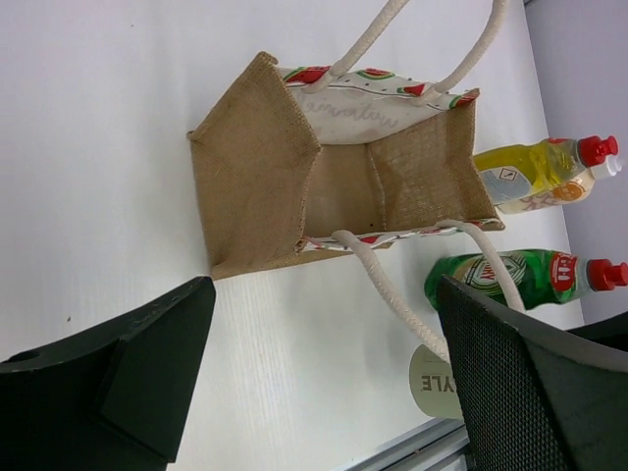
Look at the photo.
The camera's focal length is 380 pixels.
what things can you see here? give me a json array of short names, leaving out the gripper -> ["brown bag with rope handles", "bottles", "round item with lettering", "white table", "metal rail"]
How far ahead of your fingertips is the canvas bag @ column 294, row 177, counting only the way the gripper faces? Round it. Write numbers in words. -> eleven centimetres
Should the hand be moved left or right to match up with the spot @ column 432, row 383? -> right
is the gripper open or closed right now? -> the gripper is open, with its two black fingers spread apart.
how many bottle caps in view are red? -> two of the bottle caps are red.
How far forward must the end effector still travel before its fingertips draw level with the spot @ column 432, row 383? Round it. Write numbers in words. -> four centimetres
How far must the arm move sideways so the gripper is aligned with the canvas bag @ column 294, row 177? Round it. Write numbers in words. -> left by two centimetres
